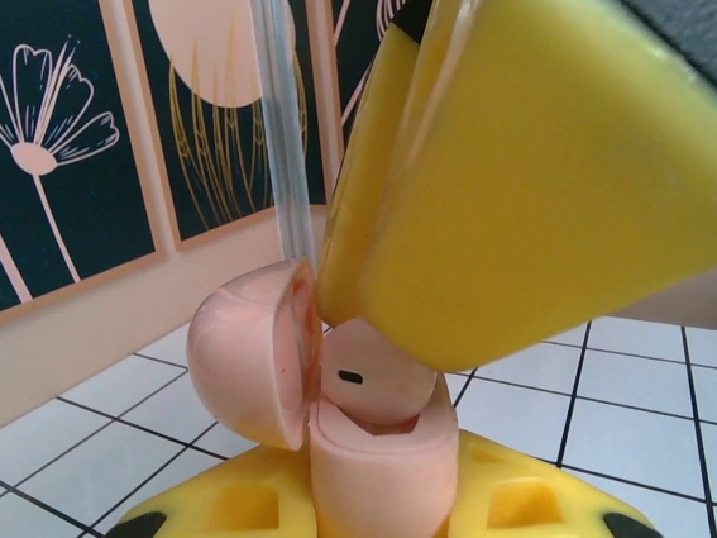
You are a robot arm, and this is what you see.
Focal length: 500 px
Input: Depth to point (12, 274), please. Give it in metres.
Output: 0.493
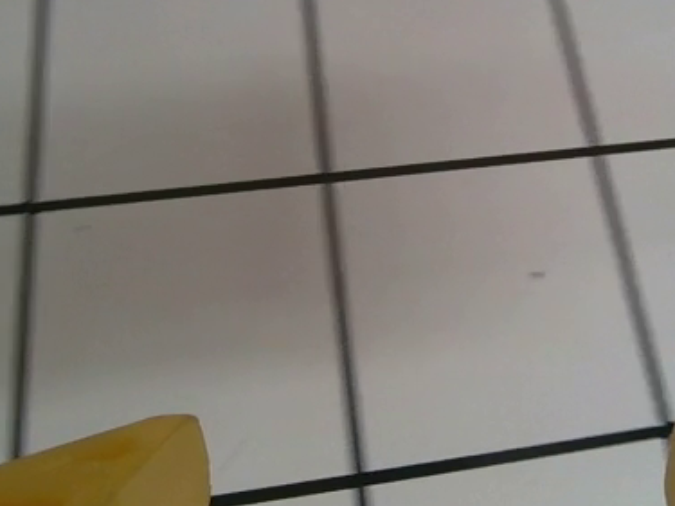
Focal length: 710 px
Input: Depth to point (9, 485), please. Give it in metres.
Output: 0.079
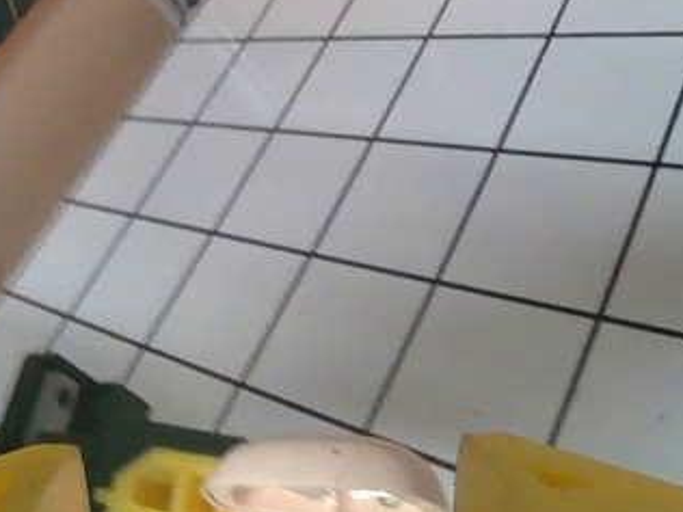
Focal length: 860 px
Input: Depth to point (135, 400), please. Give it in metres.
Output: 0.255
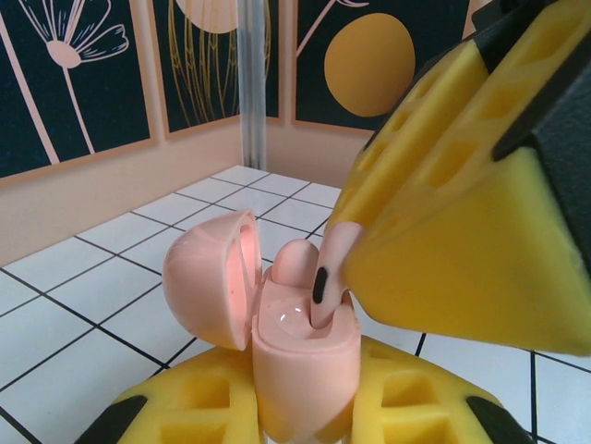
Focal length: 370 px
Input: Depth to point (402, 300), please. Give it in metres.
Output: 0.066
